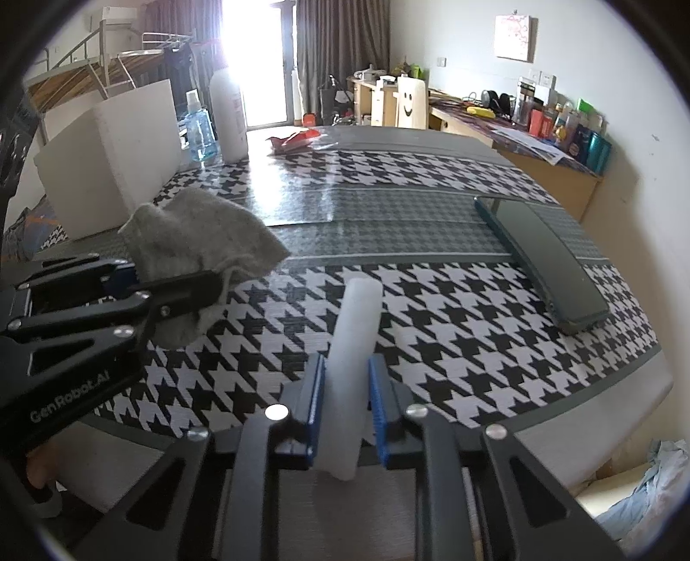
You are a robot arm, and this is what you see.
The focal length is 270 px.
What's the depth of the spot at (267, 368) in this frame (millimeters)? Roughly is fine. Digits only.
130
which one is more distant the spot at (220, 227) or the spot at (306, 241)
spot at (306, 241)
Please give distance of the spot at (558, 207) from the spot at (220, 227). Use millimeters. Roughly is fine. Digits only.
407
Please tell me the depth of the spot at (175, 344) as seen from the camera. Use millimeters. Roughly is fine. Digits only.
114
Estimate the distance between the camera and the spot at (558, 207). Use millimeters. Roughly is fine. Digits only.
271
